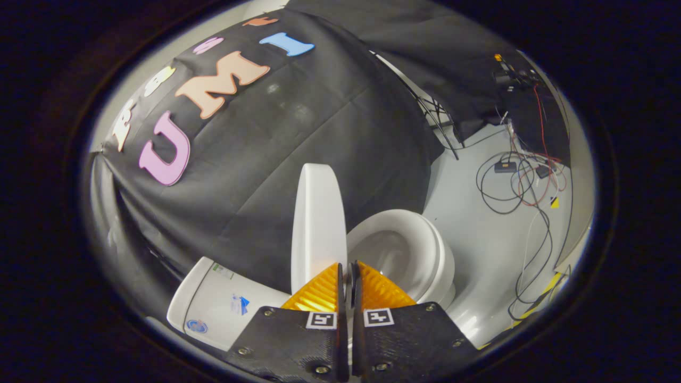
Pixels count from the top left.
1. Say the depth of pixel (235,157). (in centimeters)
56.2 centimeters
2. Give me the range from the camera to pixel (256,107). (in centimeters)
54.0 centimeters
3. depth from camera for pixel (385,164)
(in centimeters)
74.0 centimeters
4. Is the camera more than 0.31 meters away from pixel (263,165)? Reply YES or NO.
YES
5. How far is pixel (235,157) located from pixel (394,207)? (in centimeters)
74.0 centimeters
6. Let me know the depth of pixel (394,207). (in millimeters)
808 millimeters
